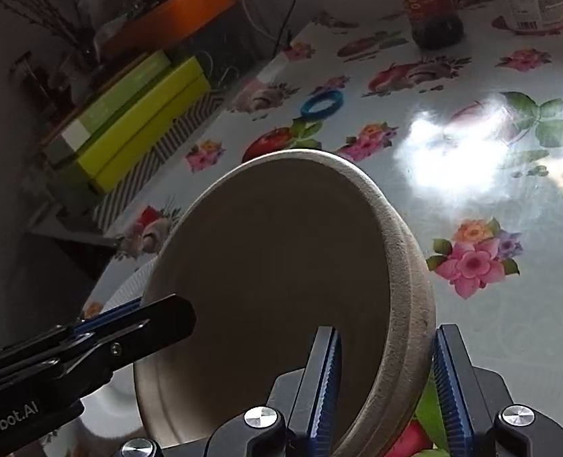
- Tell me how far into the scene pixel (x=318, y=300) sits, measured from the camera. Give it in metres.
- The depth is 0.171 metres.
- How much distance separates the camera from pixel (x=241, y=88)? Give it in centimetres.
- About 74.1 centimetres from the camera.
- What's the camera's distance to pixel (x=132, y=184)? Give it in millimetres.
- That's 615 millimetres.
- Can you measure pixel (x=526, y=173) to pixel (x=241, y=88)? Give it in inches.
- Around 23.7 inches.
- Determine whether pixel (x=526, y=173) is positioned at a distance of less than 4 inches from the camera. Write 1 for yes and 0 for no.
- 0
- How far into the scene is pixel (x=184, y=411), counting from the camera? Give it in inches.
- About 6.4 inches from the camera.
